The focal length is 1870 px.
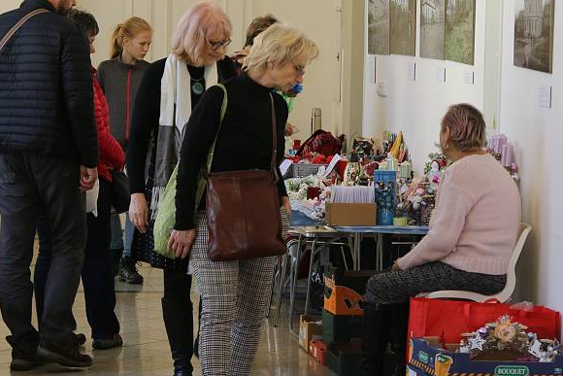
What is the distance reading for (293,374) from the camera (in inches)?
347

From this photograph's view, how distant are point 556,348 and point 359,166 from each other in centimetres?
338

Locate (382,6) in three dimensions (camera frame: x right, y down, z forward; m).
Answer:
(0.74, -1.32, 13.63)

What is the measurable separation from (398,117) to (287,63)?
593cm

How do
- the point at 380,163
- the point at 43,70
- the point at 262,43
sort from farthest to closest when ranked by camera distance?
1. the point at 380,163
2. the point at 43,70
3. the point at 262,43

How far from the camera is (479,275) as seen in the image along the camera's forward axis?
781cm

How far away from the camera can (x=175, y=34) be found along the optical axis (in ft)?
25.4

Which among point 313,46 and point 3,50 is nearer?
point 313,46

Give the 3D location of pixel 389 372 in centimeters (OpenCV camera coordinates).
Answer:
(49, 84, 853)

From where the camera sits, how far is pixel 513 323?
750 cm

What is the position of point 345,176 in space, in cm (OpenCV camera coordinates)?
(36, -7, 1065)

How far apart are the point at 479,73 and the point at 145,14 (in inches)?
310

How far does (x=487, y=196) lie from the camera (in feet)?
25.5

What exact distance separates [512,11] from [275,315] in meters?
2.63

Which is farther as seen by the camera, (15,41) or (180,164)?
(15,41)

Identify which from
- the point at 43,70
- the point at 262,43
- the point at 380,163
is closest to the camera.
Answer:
the point at 262,43

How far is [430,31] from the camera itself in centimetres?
1149

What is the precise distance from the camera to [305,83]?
55.8 ft

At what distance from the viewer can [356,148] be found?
12.9m

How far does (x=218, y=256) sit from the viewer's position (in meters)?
6.82

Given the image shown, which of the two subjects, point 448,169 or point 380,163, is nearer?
point 448,169

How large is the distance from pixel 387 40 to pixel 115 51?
8.27ft

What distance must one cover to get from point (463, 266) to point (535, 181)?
67 cm
